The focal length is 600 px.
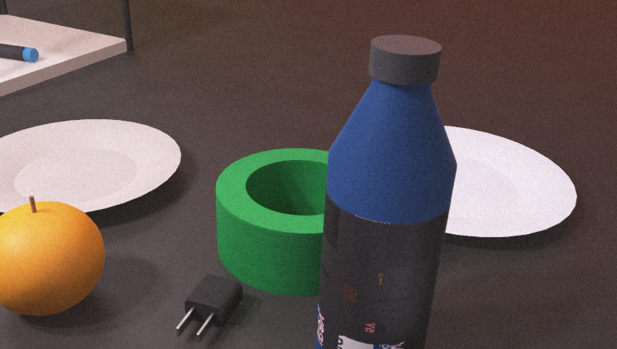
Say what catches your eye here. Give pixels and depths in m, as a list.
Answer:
- bottle (386, 205): 0.256 m
- charger (211, 304): 0.342 m
- plate (84, 163): 0.510 m

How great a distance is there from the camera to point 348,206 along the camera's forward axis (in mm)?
266

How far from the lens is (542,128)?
63.2 centimetres

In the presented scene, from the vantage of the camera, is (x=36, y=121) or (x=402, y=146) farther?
(x=36, y=121)

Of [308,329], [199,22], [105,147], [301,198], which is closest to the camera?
[308,329]

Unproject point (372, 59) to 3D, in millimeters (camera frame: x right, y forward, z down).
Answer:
(27, 251, -49)

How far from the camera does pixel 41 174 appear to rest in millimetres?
490

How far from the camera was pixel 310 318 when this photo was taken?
0.358 meters

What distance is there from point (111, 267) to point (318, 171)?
0.519 feet

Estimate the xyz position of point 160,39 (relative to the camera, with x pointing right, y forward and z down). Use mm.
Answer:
(-213, 858, -195)

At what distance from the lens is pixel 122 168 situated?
505 millimetres

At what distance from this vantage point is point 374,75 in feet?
0.826

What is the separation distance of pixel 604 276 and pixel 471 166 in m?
0.160

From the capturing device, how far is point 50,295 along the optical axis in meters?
0.324

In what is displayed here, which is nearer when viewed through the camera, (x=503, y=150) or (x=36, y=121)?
(x=503, y=150)

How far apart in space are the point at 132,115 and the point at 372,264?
1.357ft

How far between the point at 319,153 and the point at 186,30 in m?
0.539

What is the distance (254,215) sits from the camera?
36.8 cm
